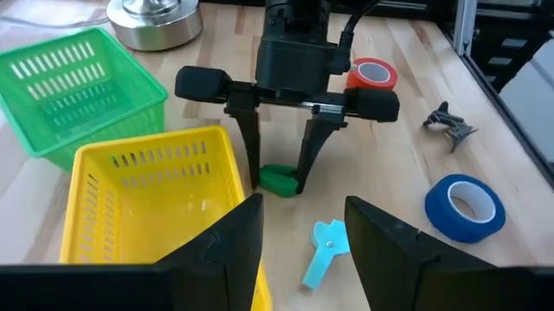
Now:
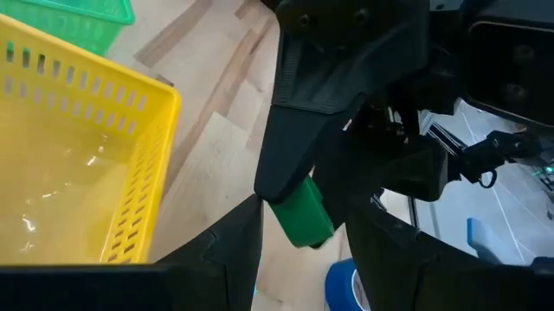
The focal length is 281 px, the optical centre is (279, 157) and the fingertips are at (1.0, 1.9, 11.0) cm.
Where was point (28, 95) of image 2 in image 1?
[138, 182]
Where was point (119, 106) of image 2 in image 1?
[191, 158]
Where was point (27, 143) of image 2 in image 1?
[154, 213]
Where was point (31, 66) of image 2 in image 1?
[129, 163]
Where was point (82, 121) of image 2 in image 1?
[176, 181]
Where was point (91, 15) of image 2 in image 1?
[142, 109]
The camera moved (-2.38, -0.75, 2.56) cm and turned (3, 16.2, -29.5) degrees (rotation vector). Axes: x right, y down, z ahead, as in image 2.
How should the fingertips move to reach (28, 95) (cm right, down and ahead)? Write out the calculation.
In image 1: (138, 182)
Lens distortion: small
Without the rotation = (138, 182) rotated by (-3, -16.2, 29.5) degrees = (26, 92)
Disparity in y = 92 - 95 = -3 px, too small to triangulate
Depth by eye ≈ 17.4 cm
Right of the camera ≈ -15.7 cm
Down from the camera ≈ -3.9 cm
Offset = (right, down, depth) - fingertips = (-15.7, -3.9, 17.4) - (1.0, 1.9, 11.0) = (-16.7, -5.8, 6.4) cm
Would closing now pinch that exact spot? no
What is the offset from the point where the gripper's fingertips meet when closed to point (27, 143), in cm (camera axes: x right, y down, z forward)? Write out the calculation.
In image 1: (154, 213)
Lens distortion: small
Without the rotation = (154, 213) rotated by (-3, -16.2, 29.5) degrees = (25, 134)
Disparity in y = 134 - 143 = -9 px, too small to triangulate
Depth by eye ≈ 17.4 cm
Right of the camera ≈ -15.8 cm
Down from the camera ≈ -0.9 cm
Offset = (right, down, depth) - fingertips = (-15.8, -0.9, 17.4) - (1.0, 1.9, 11.0) = (-16.8, -2.8, 6.4) cm
Would closing now pinch that exact spot? no
